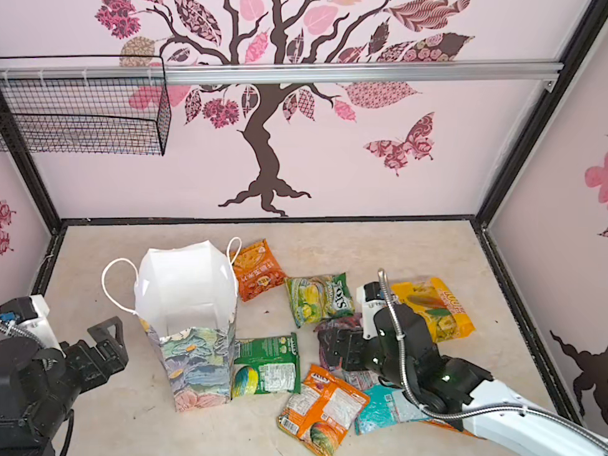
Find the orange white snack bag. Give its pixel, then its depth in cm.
(320, 413), 86.0 cm
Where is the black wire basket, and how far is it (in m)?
(103, 115), 0.814 m
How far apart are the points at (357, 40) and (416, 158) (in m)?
0.368
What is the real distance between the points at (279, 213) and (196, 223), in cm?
23.1
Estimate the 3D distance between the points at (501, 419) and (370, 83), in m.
0.742
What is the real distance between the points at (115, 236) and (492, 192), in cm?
100.7
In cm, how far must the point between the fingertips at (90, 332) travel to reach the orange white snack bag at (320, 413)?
45.6
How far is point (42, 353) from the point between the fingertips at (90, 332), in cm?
20.5
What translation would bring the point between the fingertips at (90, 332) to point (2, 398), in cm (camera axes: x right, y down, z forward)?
-0.2, 2.8, -23.1
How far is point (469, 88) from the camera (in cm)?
101.3
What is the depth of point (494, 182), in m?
1.192
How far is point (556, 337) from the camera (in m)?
1.015
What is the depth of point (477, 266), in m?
1.143
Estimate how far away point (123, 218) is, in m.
1.275
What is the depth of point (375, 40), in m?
0.920
